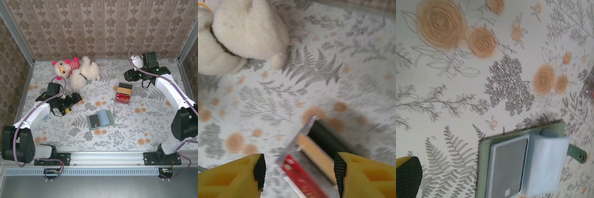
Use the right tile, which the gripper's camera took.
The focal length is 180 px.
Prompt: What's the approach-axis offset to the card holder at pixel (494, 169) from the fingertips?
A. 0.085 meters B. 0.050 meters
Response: A

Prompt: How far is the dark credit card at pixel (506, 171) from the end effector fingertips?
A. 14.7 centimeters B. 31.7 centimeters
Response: A

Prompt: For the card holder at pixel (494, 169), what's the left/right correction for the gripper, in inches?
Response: 0.6 inches left

